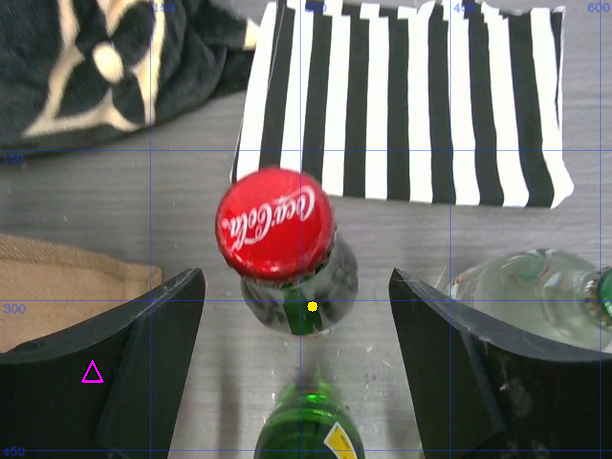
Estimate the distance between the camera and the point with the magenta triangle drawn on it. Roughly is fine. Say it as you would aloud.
Seven centimetres

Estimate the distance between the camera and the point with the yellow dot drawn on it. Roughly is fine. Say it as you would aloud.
Fourteen centimetres

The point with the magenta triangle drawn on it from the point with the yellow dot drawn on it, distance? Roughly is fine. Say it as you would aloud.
Eight centimetres

